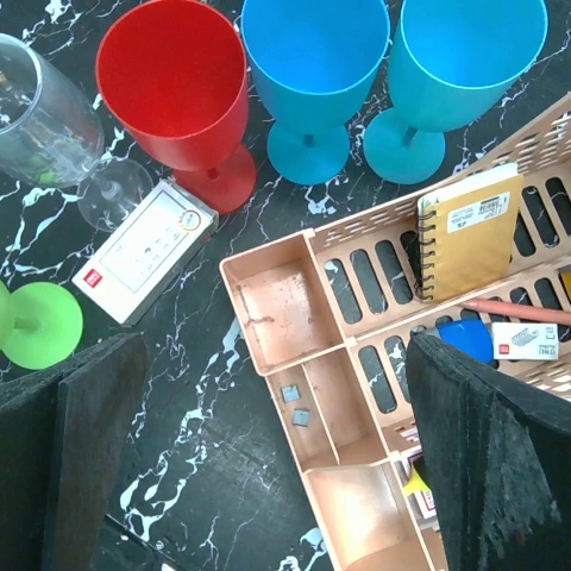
Question: Going by the picture, should the notebook be shifted left or right to make it less off-centre?
Answer: left

Question: To approach the notebook from its side facing away from the gripper, should you come in from the right or left, in the camera's view?
Answer: right

